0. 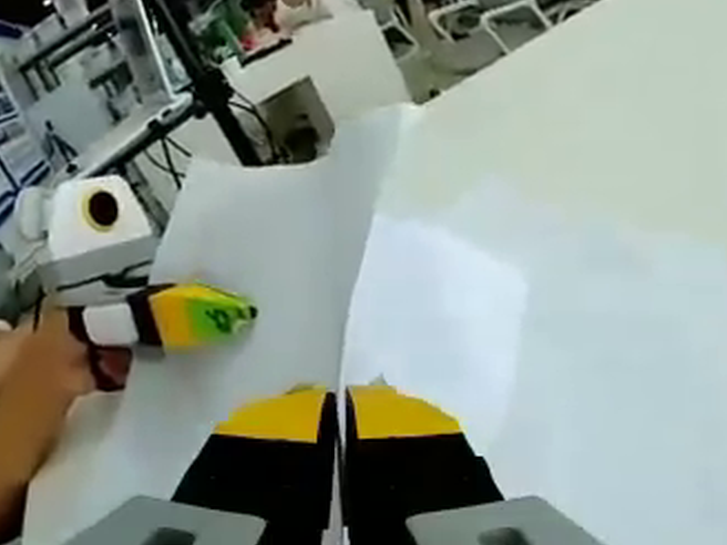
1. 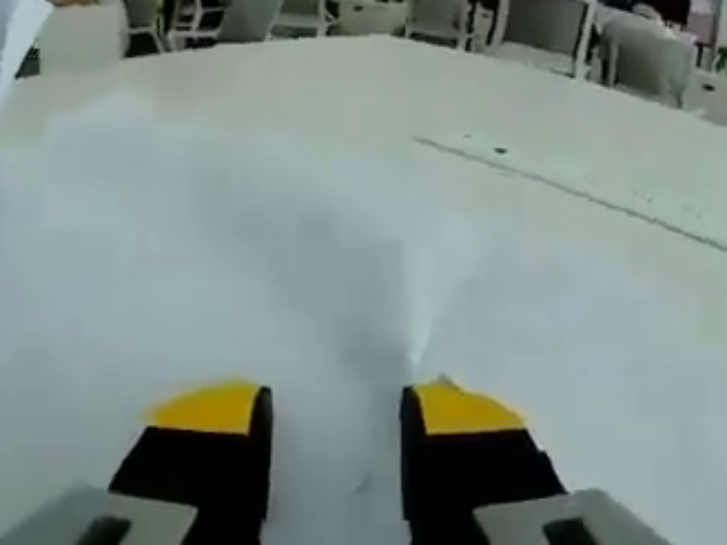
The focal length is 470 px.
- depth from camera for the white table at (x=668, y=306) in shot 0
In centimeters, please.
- 20.8 cm
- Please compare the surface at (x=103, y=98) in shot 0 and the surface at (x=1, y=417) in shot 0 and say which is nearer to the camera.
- the surface at (x=1, y=417) in shot 0
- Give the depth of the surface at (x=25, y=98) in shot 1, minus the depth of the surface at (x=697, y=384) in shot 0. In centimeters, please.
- 18.4 cm
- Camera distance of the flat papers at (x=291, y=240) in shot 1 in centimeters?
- 20.4 cm
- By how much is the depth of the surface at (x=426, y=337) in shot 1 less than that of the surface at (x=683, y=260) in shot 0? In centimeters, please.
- 6.1 cm
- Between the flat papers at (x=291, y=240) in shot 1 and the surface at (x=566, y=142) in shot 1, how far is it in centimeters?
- 28.9 cm
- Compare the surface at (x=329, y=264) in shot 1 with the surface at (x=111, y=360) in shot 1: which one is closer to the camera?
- the surface at (x=111, y=360) in shot 1
